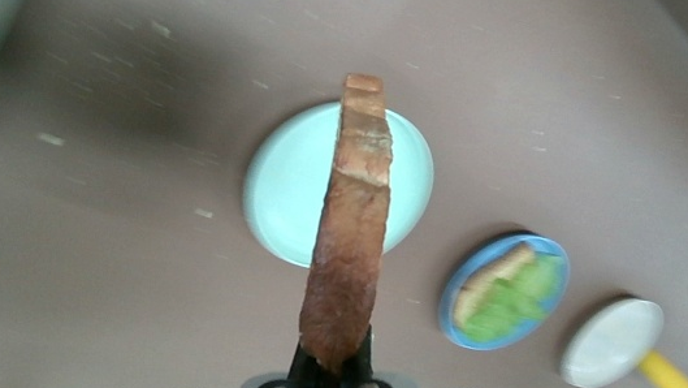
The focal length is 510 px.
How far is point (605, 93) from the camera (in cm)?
63.1
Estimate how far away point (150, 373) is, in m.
0.575
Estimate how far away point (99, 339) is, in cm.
53.3
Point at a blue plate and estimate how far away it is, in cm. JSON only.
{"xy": [448, 302], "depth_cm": 68.1}
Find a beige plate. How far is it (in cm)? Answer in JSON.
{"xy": [610, 345], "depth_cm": 86.3}
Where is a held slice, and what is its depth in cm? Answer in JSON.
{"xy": [351, 233], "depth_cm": 13.6}
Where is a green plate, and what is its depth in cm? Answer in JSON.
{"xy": [273, 194], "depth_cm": 52.1}
